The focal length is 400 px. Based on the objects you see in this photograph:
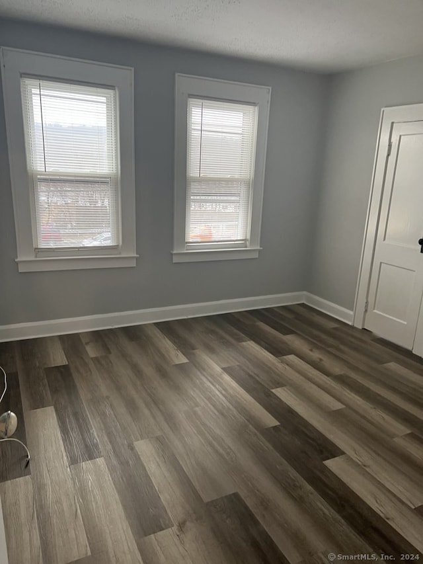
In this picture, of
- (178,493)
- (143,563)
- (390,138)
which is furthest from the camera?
(390,138)

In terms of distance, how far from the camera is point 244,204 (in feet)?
14.0

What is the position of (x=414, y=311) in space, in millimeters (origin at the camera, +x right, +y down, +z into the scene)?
(1834, 262, 3602)

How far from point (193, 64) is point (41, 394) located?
3076 millimetres

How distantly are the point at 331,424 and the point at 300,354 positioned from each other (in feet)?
3.38

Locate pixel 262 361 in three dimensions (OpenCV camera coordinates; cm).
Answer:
(43, 67, 335)

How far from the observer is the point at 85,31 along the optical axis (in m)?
3.19

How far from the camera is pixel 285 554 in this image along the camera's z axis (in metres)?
1.64

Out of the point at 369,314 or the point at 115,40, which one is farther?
the point at 369,314

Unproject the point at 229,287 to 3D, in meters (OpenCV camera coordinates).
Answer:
(0.20, 0.07, 4.43)

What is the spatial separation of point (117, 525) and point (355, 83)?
13.9ft

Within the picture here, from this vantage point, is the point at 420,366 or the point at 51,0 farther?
the point at 420,366

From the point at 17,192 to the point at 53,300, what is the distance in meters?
0.98

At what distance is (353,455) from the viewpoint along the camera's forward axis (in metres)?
2.25

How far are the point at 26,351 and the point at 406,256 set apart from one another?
11.2ft

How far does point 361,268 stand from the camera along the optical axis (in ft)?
13.5

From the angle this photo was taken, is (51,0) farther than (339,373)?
No

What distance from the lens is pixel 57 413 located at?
2529 mm

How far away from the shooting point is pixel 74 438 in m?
2.31

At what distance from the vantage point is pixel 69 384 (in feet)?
9.38

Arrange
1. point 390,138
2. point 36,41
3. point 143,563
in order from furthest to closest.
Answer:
1. point 390,138
2. point 36,41
3. point 143,563

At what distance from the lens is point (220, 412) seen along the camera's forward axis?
2607mm

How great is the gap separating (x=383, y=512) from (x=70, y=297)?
293cm
